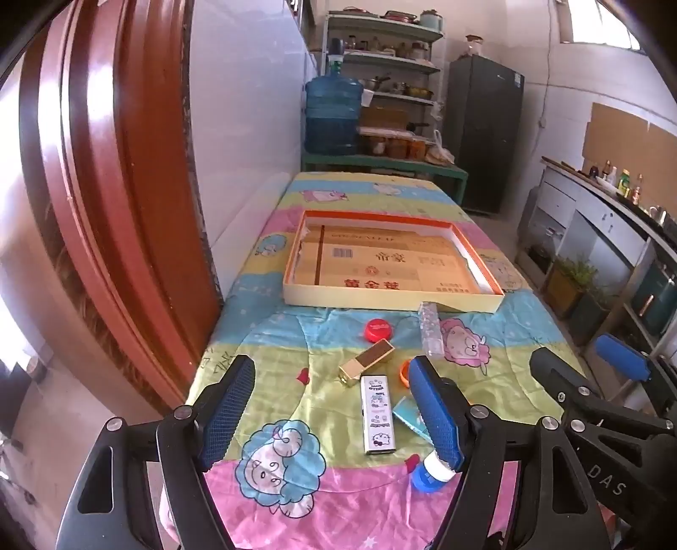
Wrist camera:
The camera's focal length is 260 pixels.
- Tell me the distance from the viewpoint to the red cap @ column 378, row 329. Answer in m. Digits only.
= 0.29
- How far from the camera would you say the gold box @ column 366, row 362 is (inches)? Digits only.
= 10
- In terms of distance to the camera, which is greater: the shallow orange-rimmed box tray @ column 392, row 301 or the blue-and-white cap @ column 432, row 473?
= shallow orange-rimmed box tray
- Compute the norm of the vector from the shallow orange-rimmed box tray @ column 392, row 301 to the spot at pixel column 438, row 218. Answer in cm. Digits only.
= 37
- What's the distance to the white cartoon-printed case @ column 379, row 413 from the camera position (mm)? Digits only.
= 211
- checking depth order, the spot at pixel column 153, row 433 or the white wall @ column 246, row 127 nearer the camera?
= spot at pixel column 153, row 433
